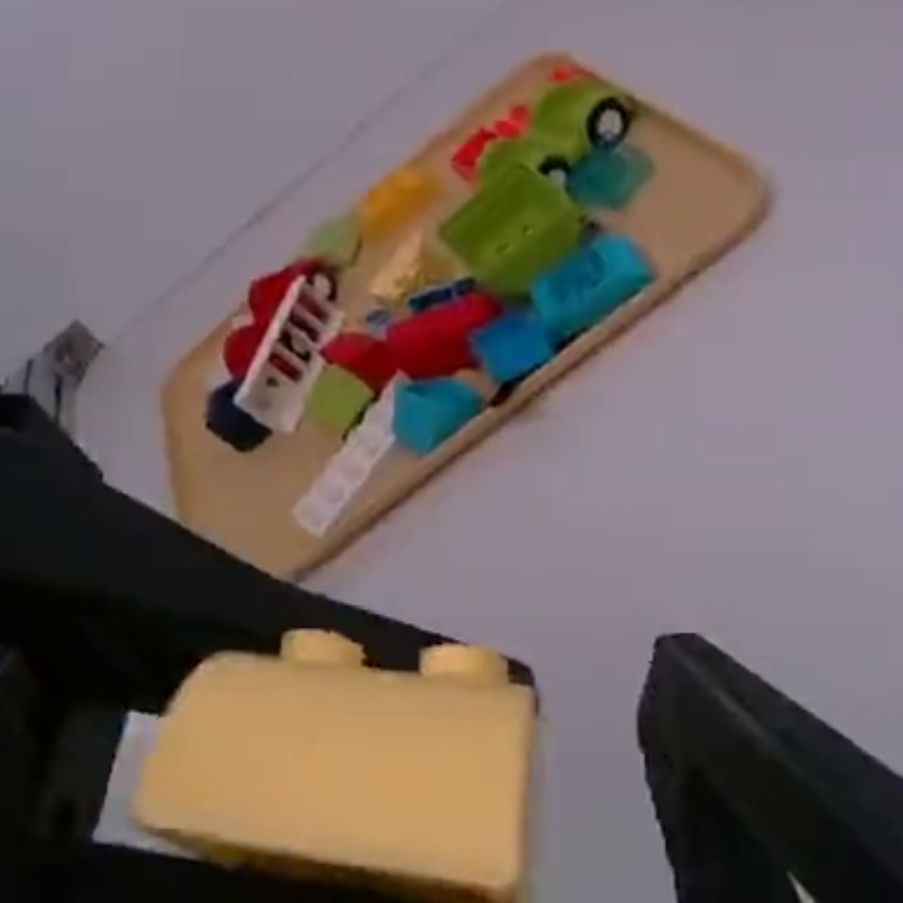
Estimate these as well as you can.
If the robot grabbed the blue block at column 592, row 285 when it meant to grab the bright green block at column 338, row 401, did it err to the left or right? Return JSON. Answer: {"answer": "right"}
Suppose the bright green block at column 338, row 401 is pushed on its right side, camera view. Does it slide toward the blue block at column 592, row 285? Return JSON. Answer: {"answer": "no"}
